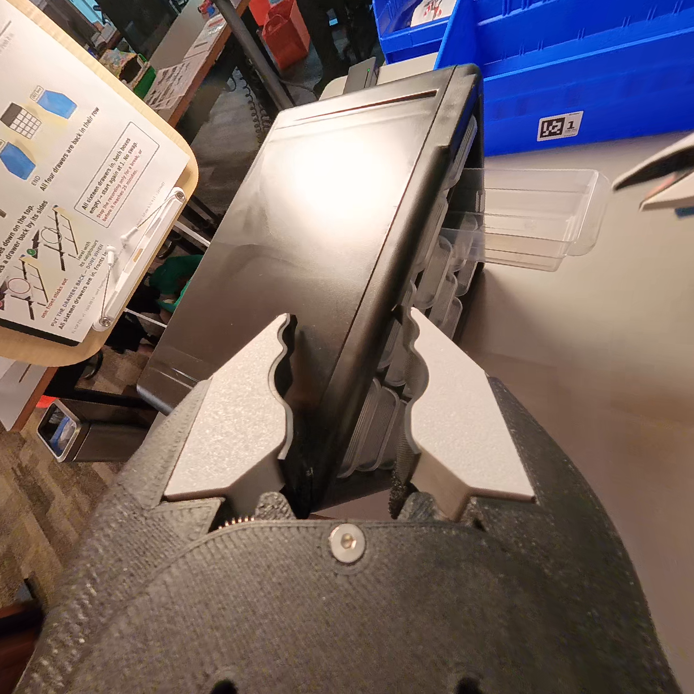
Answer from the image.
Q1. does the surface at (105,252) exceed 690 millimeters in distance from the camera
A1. no

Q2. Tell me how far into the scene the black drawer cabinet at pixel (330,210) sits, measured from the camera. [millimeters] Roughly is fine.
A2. about 177 millimeters

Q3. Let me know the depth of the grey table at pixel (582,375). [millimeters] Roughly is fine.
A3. about 275 millimeters

